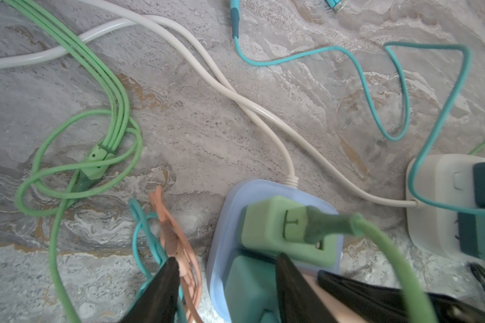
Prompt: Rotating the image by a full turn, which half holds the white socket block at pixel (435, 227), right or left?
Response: Right

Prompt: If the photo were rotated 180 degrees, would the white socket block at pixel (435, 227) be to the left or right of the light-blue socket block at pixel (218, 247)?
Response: Left

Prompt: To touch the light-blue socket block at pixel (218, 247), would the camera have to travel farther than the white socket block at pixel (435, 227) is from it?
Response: No

